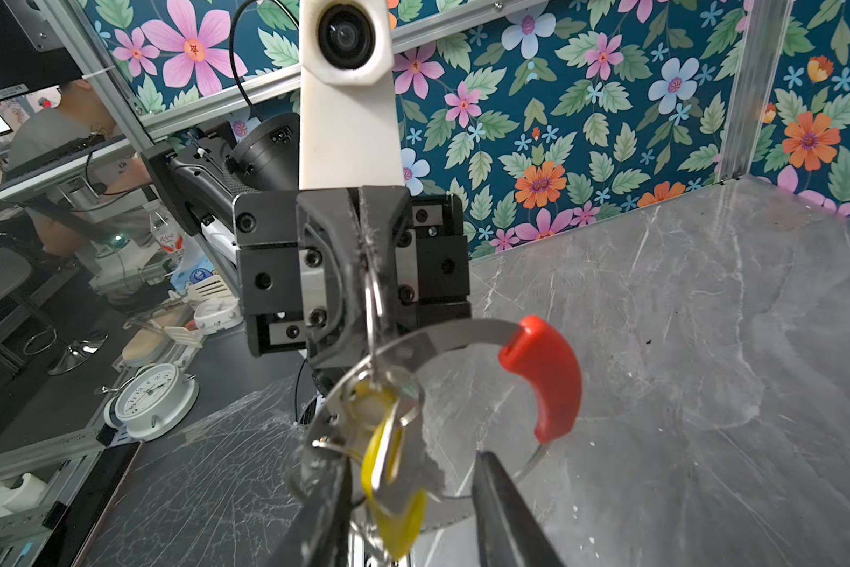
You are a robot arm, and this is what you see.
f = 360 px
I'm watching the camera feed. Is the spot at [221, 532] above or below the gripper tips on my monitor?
The spot at [221, 532] appears below the gripper tips in the picture.
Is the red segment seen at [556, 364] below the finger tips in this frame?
No.
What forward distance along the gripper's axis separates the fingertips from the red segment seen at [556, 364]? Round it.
Approx. 2 centimetres.
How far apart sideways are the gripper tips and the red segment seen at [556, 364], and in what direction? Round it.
Maybe 4 centimetres to the right.
